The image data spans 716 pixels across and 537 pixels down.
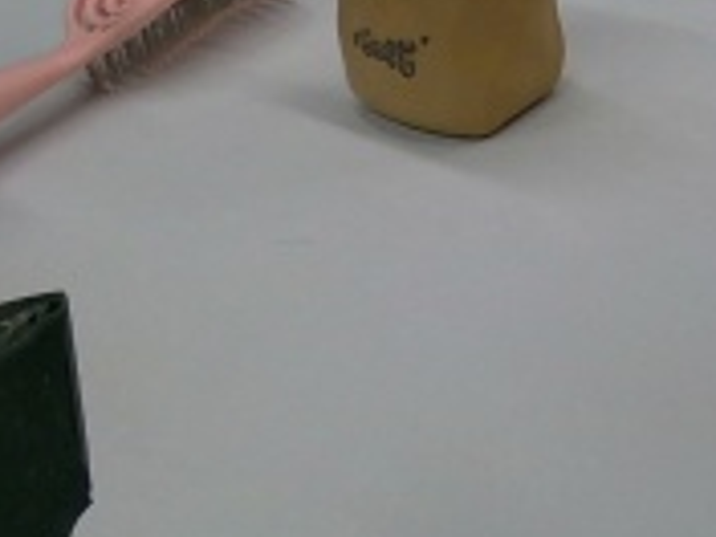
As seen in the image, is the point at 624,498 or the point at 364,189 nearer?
the point at 624,498

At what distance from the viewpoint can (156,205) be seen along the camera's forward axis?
318mm

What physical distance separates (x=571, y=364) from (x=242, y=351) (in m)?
0.09

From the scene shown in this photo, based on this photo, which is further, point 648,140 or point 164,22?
point 164,22

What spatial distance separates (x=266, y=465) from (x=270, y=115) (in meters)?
0.18

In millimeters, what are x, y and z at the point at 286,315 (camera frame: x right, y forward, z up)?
(-20, 255, -13)

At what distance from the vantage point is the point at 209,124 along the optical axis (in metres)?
0.36

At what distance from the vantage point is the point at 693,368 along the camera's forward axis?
208 millimetres

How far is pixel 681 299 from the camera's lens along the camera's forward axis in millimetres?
228

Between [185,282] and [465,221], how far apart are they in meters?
0.09

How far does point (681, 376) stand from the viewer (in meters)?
0.21

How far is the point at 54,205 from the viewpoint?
33.1 centimetres

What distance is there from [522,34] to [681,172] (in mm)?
72

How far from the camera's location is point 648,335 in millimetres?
220

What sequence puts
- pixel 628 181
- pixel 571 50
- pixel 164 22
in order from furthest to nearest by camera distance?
pixel 164 22 > pixel 571 50 > pixel 628 181

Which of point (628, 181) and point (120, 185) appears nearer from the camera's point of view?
point (628, 181)

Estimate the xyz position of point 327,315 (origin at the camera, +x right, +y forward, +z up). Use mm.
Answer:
(-8, 252, -13)

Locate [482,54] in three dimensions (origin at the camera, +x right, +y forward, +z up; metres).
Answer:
(0.042, 0.295, 0.072)

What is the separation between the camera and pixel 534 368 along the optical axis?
0.719ft

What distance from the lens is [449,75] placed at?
0.980ft

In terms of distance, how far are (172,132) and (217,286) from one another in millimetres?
114

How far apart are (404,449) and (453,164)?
127 mm

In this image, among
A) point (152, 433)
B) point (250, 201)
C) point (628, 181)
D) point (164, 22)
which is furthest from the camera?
point (164, 22)
